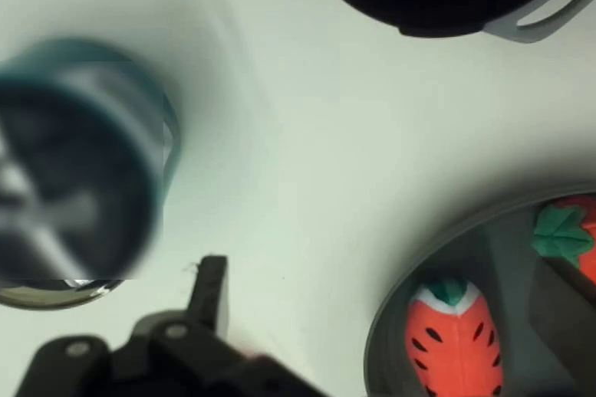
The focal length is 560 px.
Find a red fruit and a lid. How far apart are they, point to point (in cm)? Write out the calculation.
Red fruit: pixel (452, 336), depth ≈ 32.1 cm
Lid: pixel (29, 184), depth ≈ 24.5 cm
Gap in the image plane ≈ 22.5 cm
Depth gap = 32.1 − 24.5 = 7.6 cm
Straight-line distance = √(gap in the image plane² + depth gap²) = √(22.5² + 7.6²) = 23.7 cm
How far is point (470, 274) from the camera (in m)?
0.357
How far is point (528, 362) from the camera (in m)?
0.395
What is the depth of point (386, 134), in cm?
32.4
